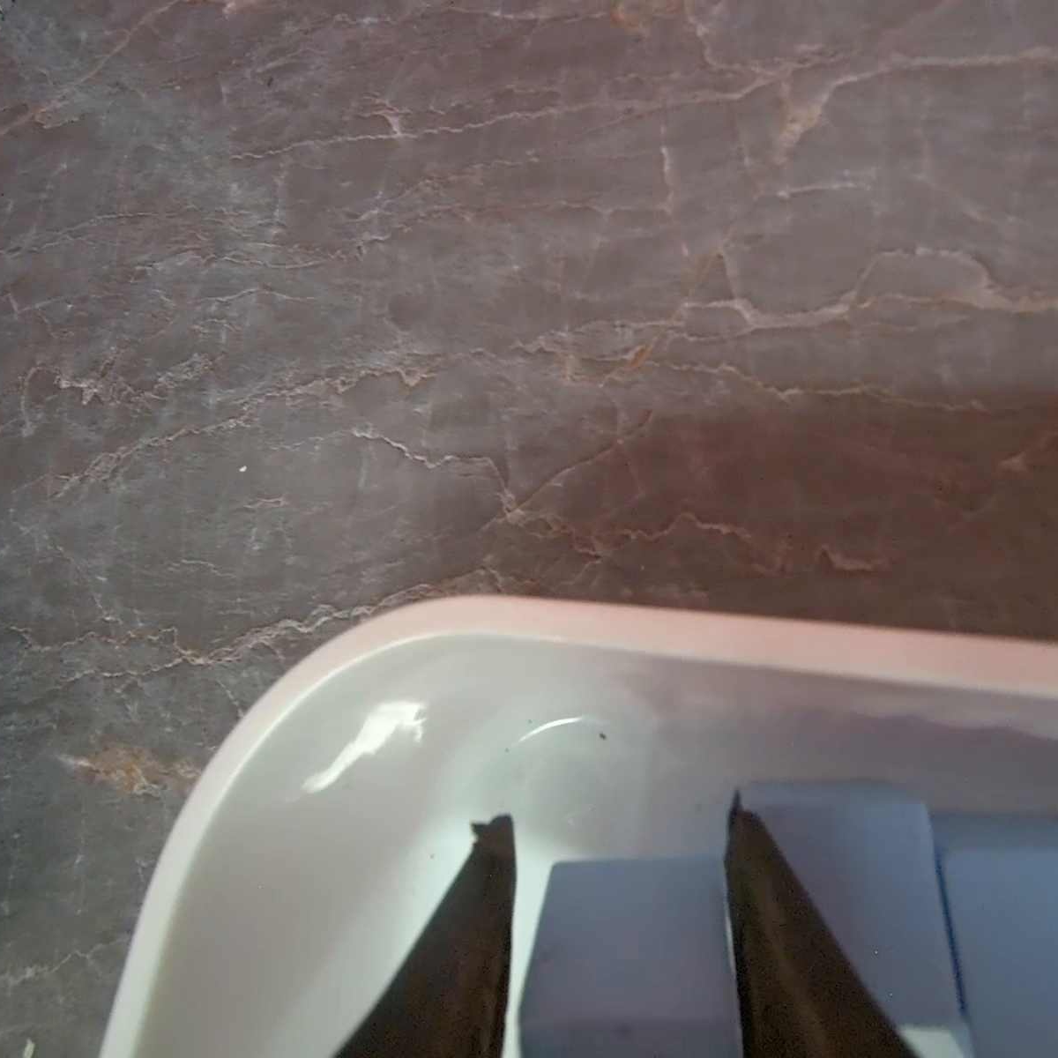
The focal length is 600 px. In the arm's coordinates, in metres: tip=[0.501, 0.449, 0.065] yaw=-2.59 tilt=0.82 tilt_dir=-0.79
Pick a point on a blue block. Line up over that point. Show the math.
Blue block: at (628, 945)
Spot straight below the gripper: (617, 857)
Error right in the image ≈ 0.005 m
Error up in the image ≈ -0.008 m
Image right, in the arm's axes = (cos(yaw), sin(yaw)) = (cos(-2.59), sin(-2.59)) = (-0.852, -0.524)
Image up, in the arm's axes = (-sin(yaw), cos(yaw)) = (0.524, -0.852)
Move = error right × image right + error up × image up = 0.005 × (-0.852, -0.524) + (-0.008) × (0.524, -0.852) = (-0.008, 0.004) m
Goal = tip + move = (0.501, 0.449) + (-0.008, 0.004) = (0.493, 0.453) m
Length of the move = √((-0.008)² + 0.004²) = 0.009 m
Lined up to begin with (within 0.02 m)? 0.009 < 0.02, so yes
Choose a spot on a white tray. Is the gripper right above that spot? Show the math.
White tray: at (603, 633)
Spot straight below the gripper: (617, 857)
Error right in the image ≈ 0.004 m
Error up in the image ≈ 0.029 m
Image right, in the arm's axes = (cos(yaw), sin(yaw)) = (cos(-2.59), sin(-2.59)) = (-0.852, -0.524)
Image up, in the arm's axes = (-sin(yaw), cos(yaw)) = (0.524, -0.852)
Move = error right × image right + error up × image up = 0.004 × (-0.852, -0.524) + 0.029 × (0.524, -0.852) = (0.012, -0.027) m
Goal = tip + move = (0.501, 0.449) + (0.012, -0.027) = (0.513, 0.422) m
Length of the move = √(0.012² + (-0.027)²) = 0.030 m
Lined up (within 0.02 m)? 0.030 ≥ 0.02, so no
